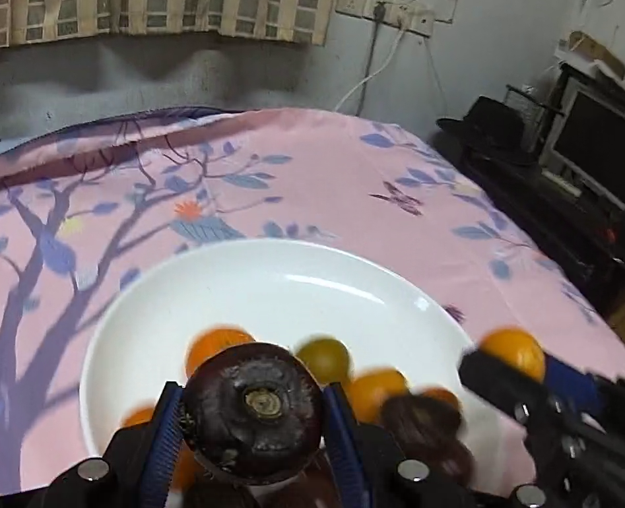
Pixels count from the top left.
1. Who is nearer to the camera, the spot at pixel (136, 418) or the spot at pixel (361, 88)?
The spot at pixel (136, 418).
2. Is the spot at pixel (38, 460) further back in the scene than the spot at pixel (354, 218)?
No.
3. How much distance separates the camera from the spot at pixel (189, 412)?
103 mm.
4. Is the spot at pixel (447, 372) or the spot at pixel (515, 68) the nearer one?
The spot at pixel (447, 372).
5. what is distance between the spot at pixel (38, 460) and the spot at pixel (189, 412)
142 mm.
